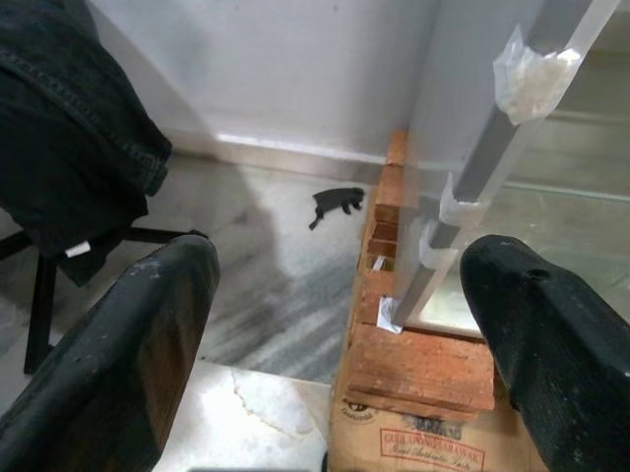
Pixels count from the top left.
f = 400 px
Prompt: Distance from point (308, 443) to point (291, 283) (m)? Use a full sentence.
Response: From point (291, 283) to point (308, 443) it is 0.311 m.

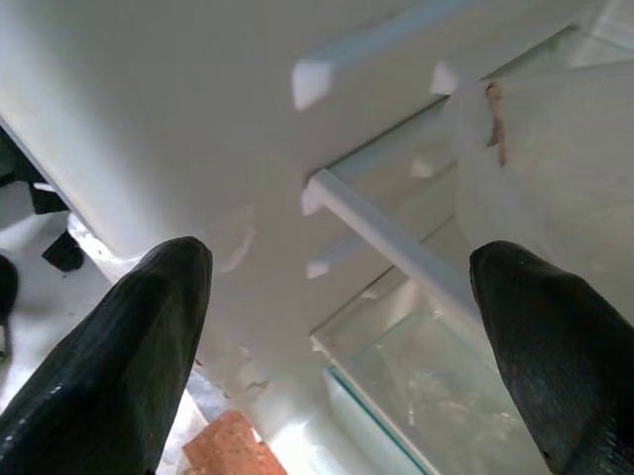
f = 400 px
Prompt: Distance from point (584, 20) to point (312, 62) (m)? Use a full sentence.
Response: From point (312, 62) to point (584, 20) it is 0.238 m.

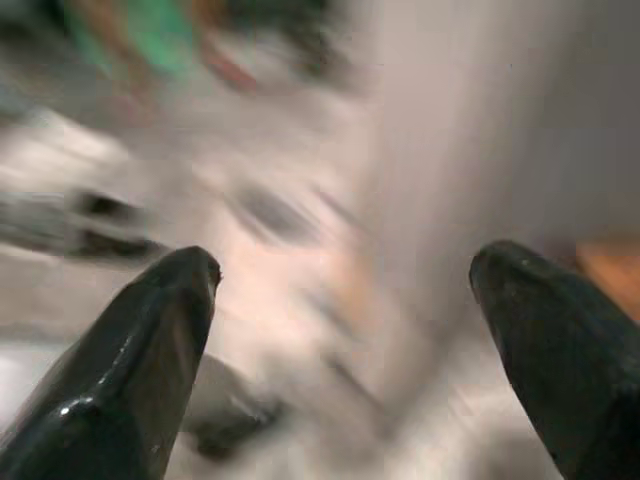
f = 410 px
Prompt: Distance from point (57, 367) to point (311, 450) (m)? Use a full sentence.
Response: From point (311, 450) to point (57, 367) it is 0.871 m.

